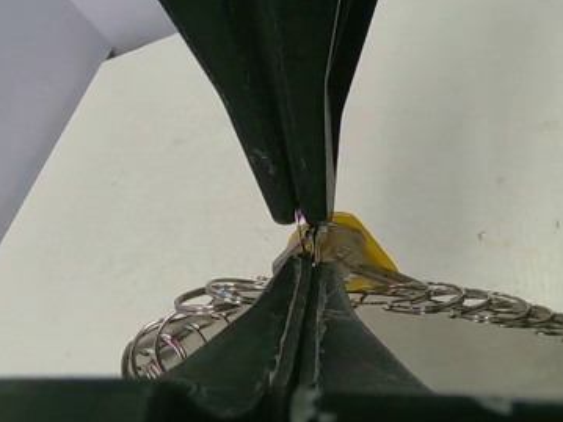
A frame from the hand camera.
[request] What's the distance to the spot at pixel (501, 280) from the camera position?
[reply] 378 mm.
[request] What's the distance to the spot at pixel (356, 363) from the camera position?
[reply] 85 mm.
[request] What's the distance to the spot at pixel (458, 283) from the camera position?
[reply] 393 mm.
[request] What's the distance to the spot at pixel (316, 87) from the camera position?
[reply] 125 mm.
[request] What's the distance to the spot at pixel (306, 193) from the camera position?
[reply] 143 mm.
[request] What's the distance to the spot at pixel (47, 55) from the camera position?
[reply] 890 mm.
